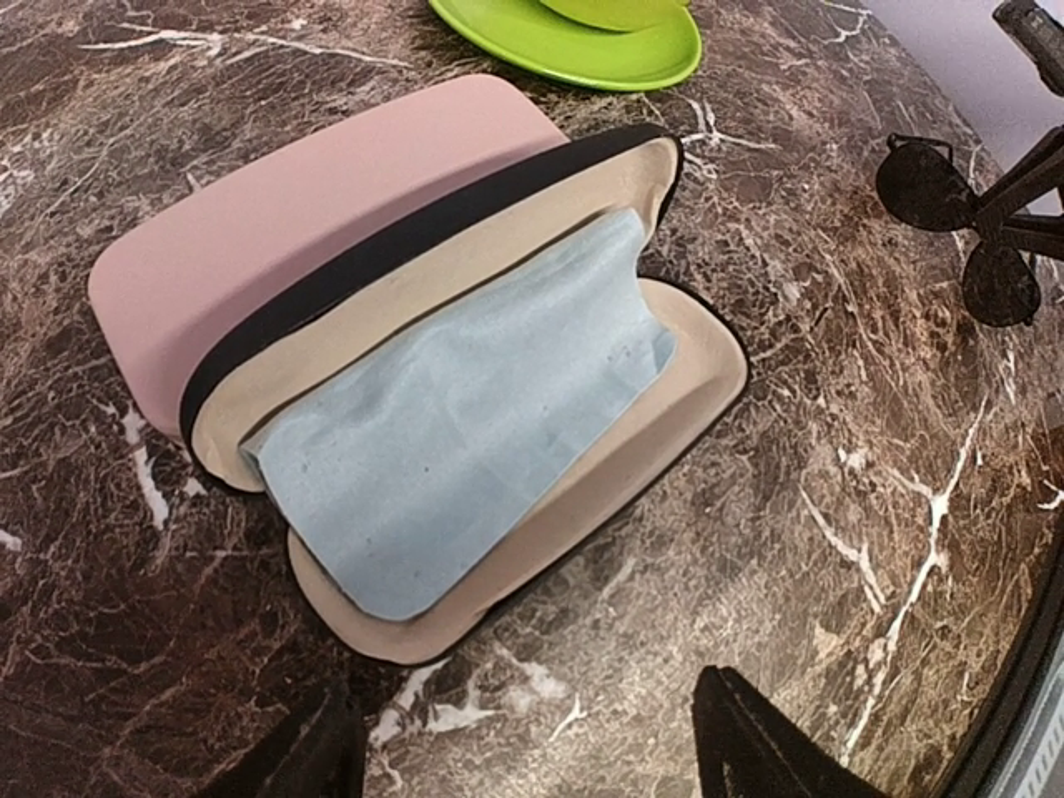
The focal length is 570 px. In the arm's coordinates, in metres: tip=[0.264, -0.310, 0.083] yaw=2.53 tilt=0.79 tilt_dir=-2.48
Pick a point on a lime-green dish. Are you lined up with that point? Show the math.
Lime-green dish: at (519, 32)
Where the gripper would land, going straight down: (462, 659)
Gap right in the image ≈ 0.018 m
Gap up in the image ≈ 0.264 m
Image right, in the arm's axes = (cos(yaw), sin(yaw)) = (cos(2.53), sin(2.53)) = (-0.819, 0.574)
Image up, in the arm's axes = (-sin(yaw), cos(yaw)) = (-0.574, -0.819)
Move = gap right × image right + gap up × image up = 0.018 × (-0.819, 0.574) + 0.264 × (-0.574, -0.819) = (-0.166, -0.206) m
Target = tip + move = (0.264, -0.310) + (-0.166, -0.206) = (0.098, -0.516) m
Length of the move = √((-0.166)² + (-0.206)²) = 0.265 m
Lined up (within 0.02 m)? 0.265 ≥ 0.02, so no
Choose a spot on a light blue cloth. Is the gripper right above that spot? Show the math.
Light blue cloth: at (404, 466)
Where the gripper would land, going straight down: (462, 659)
Gap right in the image ≈ -0.019 m
Gap up in the image ≈ 0.054 m
Image right, in the arm's axes = (cos(yaw), sin(yaw)) = (cos(2.53), sin(2.53)) = (-0.819, 0.574)
Image up, in the arm's axes = (-sin(yaw), cos(yaw)) = (-0.574, -0.819)
Move = gap right × image right + gap up × image up = -0.019 × (-0.819, 0.574) + 0.054 × (-0.574, -0.819) = (-0.015, -0.055) m
Target = tip + move = (0.264, -0.310) + (-0.015, -0.055) = (0.249, -0.365) m
Length of the move = √((-0.015)² + (-0.055)²) = 0.057 m
Lined up (within 0.02 m)? 0.057 ≥ 0.02, so no
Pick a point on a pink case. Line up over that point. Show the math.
Pink case: at (172, 286)
Where the gripper would land, going straight down: (462, 659)
Gap right in the image ≈ -0.090 m
Gap up in the image ≈ 0.097 m
Image right, in the arm's axes = (cos(yaw), sin(yaw)) = (cos(2.53), sin(2.53)) = (-0.819, 0.574)
Image up, in the arm's axes = (-sin(yaw), cos(yaw)) = (-0.574, -0.819)
Move = gap right × image right + gap up × image up = -0.090 × (-0.819, 0.574) + 0.097 × (-0.574, -0.819) = (0.018, -0.131) m
Target = tip + move = (0.264, -0.310) + (0.018, -0.131) = (0.282, -0.441) m
Length of the move = √(0.018² + (-0.131)²) = 0.132 m
Lined up before the move (within 0.02 m)? 0.132 ≥ 0.02, so no
